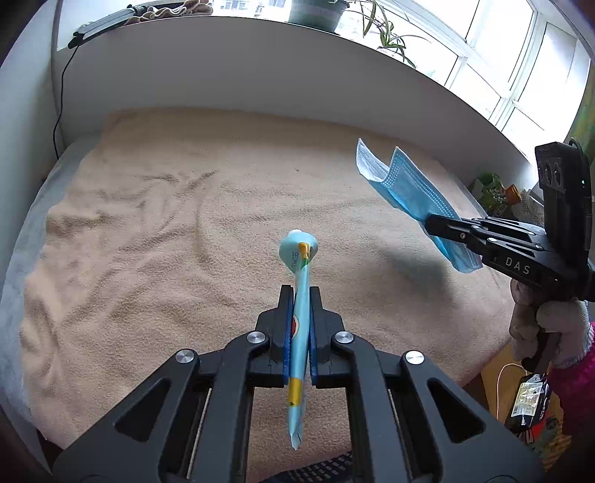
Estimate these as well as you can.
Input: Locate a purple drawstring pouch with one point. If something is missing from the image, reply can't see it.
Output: can't see it
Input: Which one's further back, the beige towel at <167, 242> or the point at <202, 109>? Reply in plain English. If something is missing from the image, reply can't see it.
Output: The point at <202, 109>, by depth.
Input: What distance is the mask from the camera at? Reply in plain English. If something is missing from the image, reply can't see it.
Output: It's about 15.3 centimeters away.
